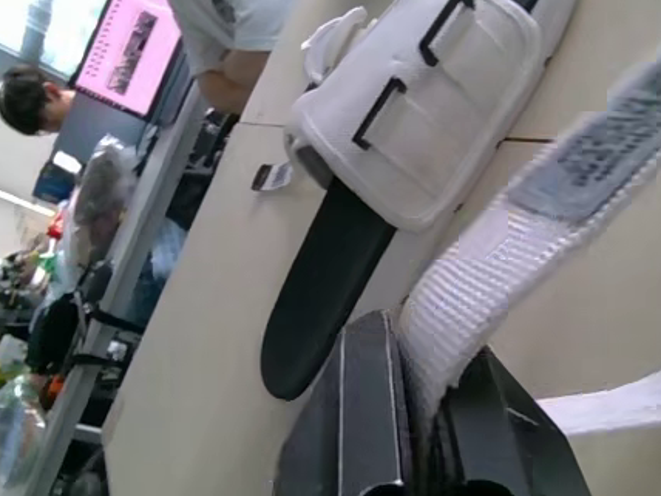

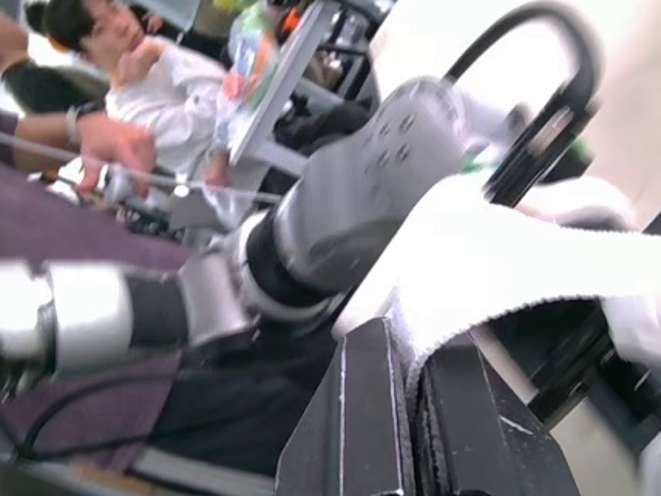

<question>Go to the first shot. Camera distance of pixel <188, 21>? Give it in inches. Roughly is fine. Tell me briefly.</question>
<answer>Approximately 41 inches.</answer>
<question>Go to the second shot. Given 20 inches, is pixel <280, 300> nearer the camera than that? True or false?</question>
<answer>true</answer>
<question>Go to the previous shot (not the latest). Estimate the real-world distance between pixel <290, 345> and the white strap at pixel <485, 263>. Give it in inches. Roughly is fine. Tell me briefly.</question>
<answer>Close to 10 inches.</answer>
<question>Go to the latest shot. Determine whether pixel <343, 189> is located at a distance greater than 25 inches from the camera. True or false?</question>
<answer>false</answer>
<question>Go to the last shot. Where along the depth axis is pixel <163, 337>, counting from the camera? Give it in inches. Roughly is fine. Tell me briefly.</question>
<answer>13 inches, roughly.</answer>
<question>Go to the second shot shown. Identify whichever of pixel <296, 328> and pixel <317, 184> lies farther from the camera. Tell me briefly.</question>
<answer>Pixel <296, 328>.</answer>
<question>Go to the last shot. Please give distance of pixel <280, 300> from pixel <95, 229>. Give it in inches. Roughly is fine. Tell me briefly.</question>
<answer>Somewhere around 24 inches.</answer>
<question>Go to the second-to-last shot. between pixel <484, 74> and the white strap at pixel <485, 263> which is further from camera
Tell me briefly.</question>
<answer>My answer is pixel <484, 74>.</answer>
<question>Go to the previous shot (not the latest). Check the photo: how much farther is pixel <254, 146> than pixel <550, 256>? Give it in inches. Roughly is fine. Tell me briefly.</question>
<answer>Depth difference is 23 inches.</answer>
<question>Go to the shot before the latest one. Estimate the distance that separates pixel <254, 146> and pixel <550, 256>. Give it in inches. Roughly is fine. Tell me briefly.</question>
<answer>23 inches</answer>
